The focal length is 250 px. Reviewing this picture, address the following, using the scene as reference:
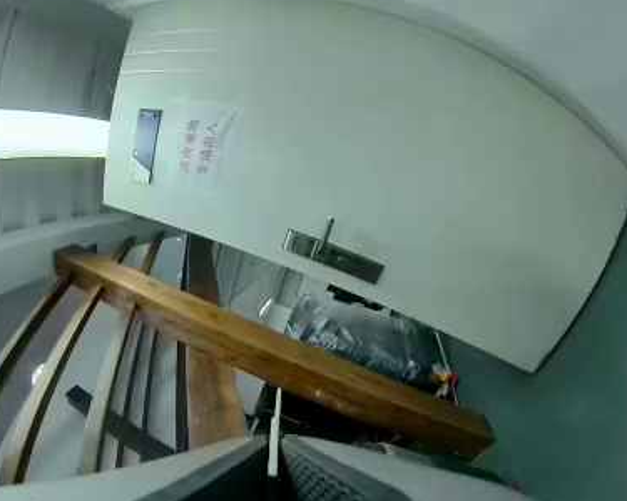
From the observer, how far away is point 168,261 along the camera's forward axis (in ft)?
10.230

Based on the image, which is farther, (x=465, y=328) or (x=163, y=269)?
(x=163, y=269)

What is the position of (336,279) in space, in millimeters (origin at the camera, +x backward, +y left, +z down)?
(-881, -82, 99)

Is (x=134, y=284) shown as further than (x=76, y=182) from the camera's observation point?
No

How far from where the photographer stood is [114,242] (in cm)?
143.8

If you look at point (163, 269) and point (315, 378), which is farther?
point (163, 269)

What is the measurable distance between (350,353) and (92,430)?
4.236ft

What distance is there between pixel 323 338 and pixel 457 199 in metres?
1.016

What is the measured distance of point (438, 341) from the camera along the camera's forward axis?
1.649 metres

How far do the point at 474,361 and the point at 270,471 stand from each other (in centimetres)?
160.2

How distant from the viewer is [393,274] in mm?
849

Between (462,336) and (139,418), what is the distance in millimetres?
2427

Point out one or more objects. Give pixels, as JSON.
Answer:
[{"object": "key", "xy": [273, 433]}]

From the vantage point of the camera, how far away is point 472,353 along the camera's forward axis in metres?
1.311

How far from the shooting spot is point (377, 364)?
136.5cm

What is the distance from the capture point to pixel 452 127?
727 millimetres

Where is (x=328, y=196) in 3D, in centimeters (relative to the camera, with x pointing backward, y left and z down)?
(-83.0, -4.9, -17.3)

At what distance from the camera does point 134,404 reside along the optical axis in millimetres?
1626
